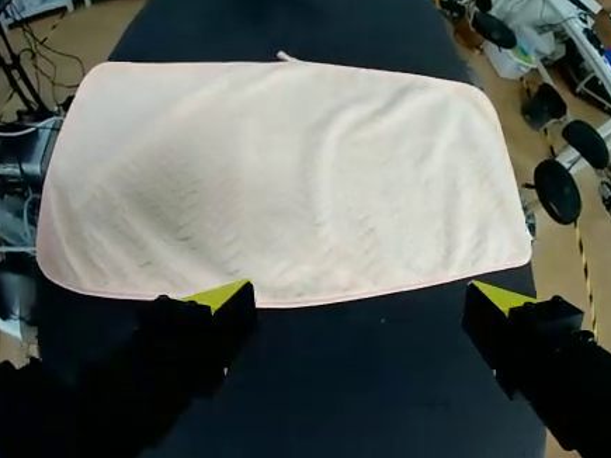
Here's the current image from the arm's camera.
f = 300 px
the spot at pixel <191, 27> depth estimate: 418 millimeters
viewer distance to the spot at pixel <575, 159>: 1077 millimeters
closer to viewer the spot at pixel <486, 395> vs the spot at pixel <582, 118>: the spot at pixel <486, 395>
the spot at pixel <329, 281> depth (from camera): 317 millimeters
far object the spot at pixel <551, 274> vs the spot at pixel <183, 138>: the spot at pixel <551, 274>
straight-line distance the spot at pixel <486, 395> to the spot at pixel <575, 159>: 1569 millimeters
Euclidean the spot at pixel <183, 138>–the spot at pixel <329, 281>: 256 millimeters
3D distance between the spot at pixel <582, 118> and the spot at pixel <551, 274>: 1489 millimeters
